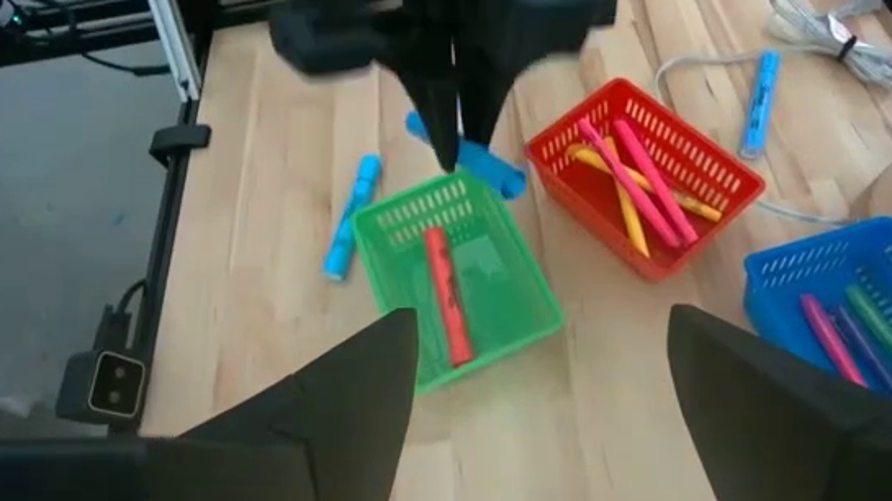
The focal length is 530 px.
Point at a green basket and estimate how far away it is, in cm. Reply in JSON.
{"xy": [513, 313], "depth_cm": 42.1}
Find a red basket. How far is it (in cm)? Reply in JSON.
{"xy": [702, 171], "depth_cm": 43.0}
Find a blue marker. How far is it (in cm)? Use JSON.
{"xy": [342, 248], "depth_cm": 45.1}
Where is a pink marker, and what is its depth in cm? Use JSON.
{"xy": [626, 135], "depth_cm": 45.4}
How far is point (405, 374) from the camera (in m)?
0.09
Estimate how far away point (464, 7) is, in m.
0.25
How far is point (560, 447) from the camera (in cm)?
37.4
